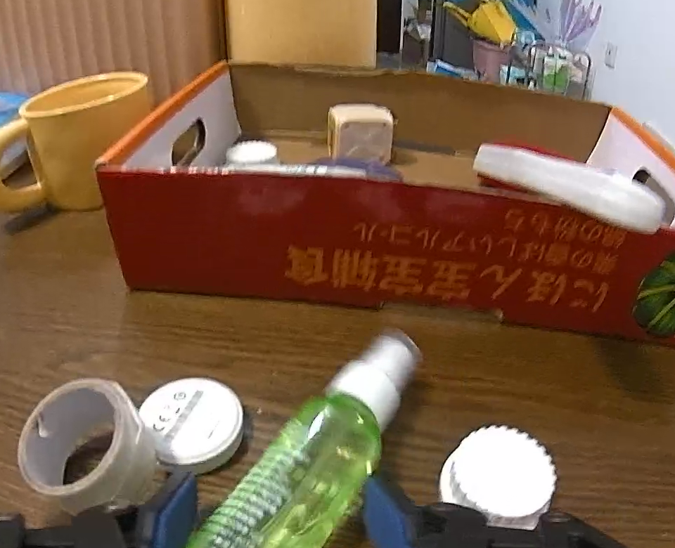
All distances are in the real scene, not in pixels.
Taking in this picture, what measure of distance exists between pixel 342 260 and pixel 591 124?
29.5 centimetres

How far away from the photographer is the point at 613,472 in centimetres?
17.8

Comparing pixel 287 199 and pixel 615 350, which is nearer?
pixel 287 199

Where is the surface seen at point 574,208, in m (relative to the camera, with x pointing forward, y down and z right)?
(0.203, -0.030, 0.099)

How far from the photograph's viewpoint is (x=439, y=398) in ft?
0.680

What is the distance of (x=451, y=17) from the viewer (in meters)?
2.589

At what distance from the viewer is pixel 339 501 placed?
12.6 centimetres

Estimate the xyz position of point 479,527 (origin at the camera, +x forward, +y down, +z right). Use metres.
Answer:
(0.085, 0.045, 0.027)

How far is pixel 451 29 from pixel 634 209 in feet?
9.472

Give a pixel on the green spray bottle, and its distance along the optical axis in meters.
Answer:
(294, 499), 0.118 meters

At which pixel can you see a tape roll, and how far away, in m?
(84, 451), 0.174 m

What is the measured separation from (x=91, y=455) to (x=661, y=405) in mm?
252

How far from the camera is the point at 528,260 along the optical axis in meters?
0.222

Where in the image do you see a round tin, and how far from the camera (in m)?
(192,426), 0.176 m

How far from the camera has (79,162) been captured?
31.2 centimetres

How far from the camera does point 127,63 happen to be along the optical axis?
43.1 centimetres

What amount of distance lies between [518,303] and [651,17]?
1530 mm

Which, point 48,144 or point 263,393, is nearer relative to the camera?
point 263,393

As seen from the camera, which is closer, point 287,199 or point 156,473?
point 156,473

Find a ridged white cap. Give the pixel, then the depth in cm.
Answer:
[498,478], 15.7 cm

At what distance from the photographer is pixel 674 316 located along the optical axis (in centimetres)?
23.0
